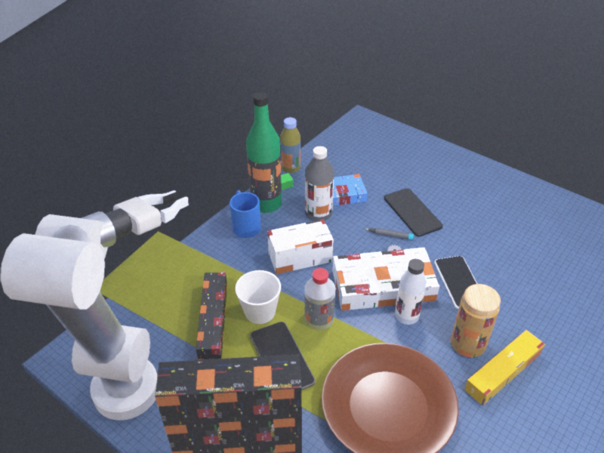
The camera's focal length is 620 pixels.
[INFO] the jar at (475, 320) or the phone at (413, 212) in front: jar
[INFO] far object the point at (77, 249) vs the mug at (245, 219): mug at (245, 219)
[INFO] the point at (362, 213) observed depth (centimeters): 149.2
[INFO] the bottle at (290, 146) depth from viewpoint (centimeters): 154.6
[INFO] camera proximity the point at (401, 380) vs the point at (72, 267): point at (72, 267)
